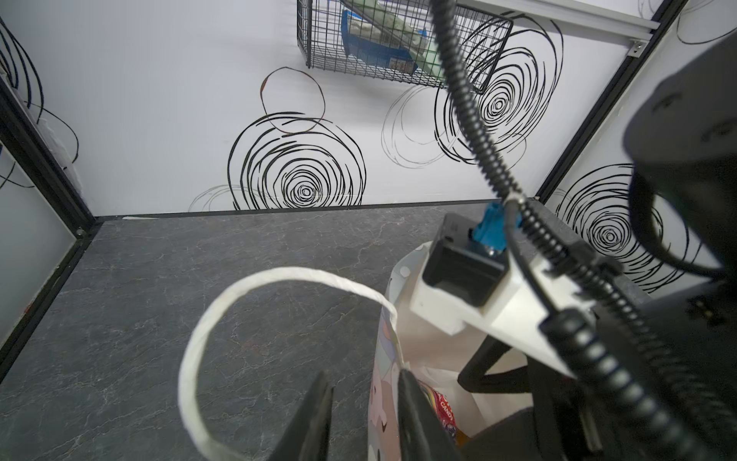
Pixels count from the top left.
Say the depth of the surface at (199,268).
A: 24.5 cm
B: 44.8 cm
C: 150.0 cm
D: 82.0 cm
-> B: 44.8 cm
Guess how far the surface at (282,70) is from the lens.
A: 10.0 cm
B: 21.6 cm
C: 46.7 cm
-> C: 46.7 cm
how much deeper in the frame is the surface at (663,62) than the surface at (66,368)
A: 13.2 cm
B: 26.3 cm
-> B: 26.3 cm
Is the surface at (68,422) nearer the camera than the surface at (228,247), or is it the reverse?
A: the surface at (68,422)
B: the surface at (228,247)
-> A: the surface at (68,422)
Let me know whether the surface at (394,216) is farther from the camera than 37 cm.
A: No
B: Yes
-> B: Yes
